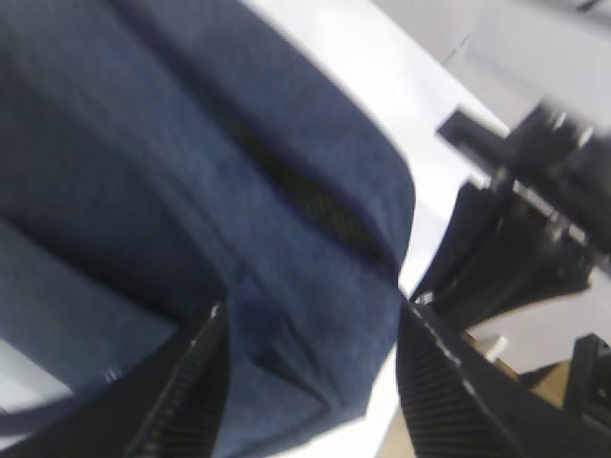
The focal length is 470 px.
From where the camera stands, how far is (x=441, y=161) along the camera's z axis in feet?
1.891

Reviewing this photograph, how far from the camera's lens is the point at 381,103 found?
570 mm

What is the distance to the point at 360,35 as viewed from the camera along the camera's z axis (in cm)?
62.3
